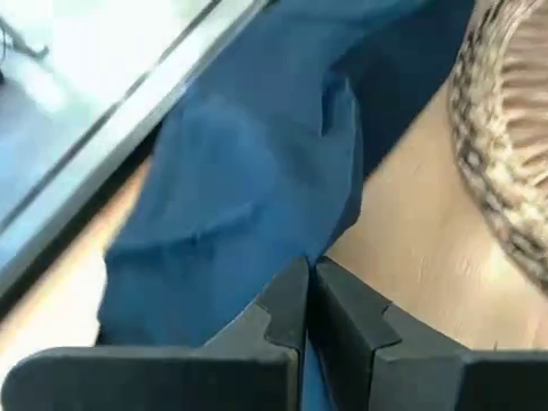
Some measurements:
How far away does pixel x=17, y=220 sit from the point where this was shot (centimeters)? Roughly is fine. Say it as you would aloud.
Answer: One hundred sixty-three centimetres.
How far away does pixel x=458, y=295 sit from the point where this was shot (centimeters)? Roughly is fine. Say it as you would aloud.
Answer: Nineteen centimetres.
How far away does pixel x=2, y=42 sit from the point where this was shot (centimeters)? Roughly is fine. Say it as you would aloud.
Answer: Two hundred sixty-four centimetres.
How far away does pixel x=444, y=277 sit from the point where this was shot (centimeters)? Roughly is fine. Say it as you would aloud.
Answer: Twenty centimetres.
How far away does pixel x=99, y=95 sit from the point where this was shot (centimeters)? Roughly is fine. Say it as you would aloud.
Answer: One hundred ninety-nine centimetres.
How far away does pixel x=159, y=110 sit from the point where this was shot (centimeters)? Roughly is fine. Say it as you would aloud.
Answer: Thirty-three centimetres.
